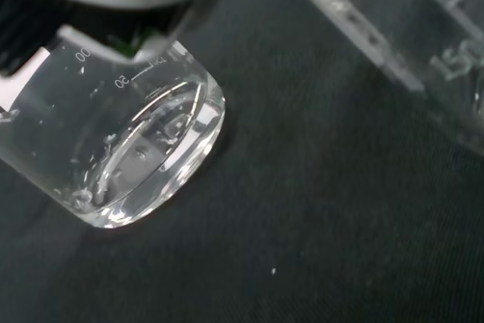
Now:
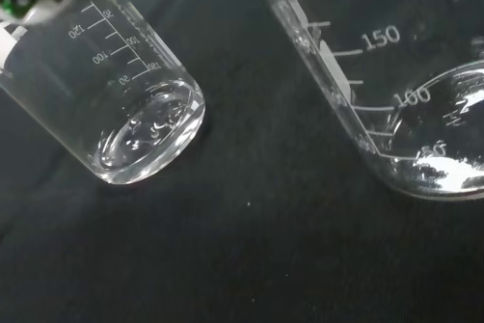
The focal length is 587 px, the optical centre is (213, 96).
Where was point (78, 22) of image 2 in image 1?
hidden
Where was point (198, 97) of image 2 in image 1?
[214, 97]
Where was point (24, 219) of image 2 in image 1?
[5, 275]
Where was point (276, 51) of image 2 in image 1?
[321, 23]
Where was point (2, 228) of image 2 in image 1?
out of view
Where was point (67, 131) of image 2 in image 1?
[36, 157]
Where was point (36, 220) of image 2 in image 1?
[16, 277]
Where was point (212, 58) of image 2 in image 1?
[237, 44]
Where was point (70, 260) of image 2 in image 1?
out of view
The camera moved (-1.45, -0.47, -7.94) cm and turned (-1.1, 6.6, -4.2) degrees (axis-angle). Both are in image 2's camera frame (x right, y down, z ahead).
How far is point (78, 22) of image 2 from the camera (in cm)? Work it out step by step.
In image 1: hidden, so can't triangulate
Estimated depth ≈ 25.8 cm
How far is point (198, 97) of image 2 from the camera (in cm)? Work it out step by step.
In image 1: (214, 97)
Lens distortion: small
Corrected for the turn = (214, 97) rotated by (1.1, -6.6, 4.2) degrees = (146, 83)
Parallax in x = 146 - 198 = -52 px
Pixels from centre = 146 - 213 = -67 px
Depth = (focal length · move right - pixels from centre · move ahead) / parallax = (587 · (-1.45) - (-67) · (-7.94)) / (-52) = (-851.15 - 531.98) / (-52) = -1383.13 / (-52) = 26.6 cm
